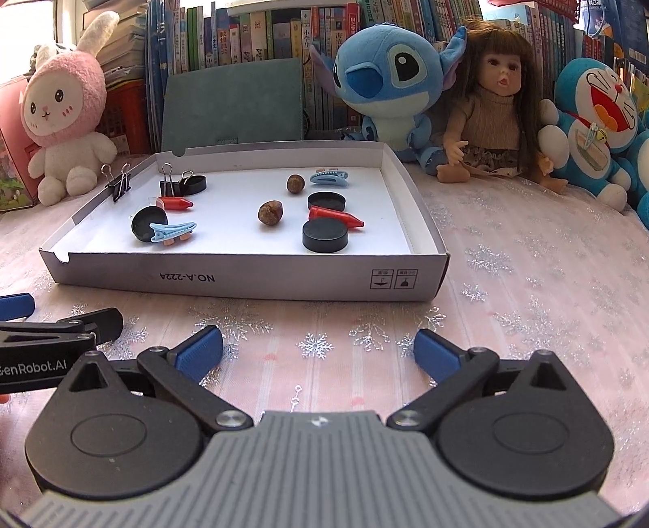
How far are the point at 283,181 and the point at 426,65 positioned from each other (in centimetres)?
21.4

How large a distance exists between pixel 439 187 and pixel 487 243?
0.375ft

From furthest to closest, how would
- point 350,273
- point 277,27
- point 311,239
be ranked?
point 277,27
point 311,239
point 350,273

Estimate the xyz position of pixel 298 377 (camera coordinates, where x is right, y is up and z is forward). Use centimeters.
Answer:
(-1.1, -5.7, 13.8)

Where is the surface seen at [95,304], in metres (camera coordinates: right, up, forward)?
(-0.162, -0.032, 0.170)

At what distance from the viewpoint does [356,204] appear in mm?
276

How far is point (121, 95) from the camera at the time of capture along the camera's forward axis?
36.8cm

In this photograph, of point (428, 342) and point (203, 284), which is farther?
point (203, 284)

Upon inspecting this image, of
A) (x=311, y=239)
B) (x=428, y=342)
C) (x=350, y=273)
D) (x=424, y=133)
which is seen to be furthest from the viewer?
(x=424, y=133)

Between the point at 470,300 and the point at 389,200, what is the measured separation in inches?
5.41

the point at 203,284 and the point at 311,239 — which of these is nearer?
the point at 203,284

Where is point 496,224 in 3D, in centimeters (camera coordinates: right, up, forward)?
(16.8, 3.3, 25.5)

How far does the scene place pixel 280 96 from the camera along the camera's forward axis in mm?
380

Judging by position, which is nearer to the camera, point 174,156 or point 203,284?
point 203,284

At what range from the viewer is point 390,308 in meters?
0.17

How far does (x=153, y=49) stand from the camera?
35.1 cm

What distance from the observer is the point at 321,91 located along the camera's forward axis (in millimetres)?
427

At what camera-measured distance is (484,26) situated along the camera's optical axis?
0.27 metres

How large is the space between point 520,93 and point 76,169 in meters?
0.64

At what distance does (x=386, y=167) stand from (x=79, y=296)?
12.80 inches

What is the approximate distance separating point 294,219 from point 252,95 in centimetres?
24.7

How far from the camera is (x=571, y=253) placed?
0.22 metres

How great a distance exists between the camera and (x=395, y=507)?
0.03 metres
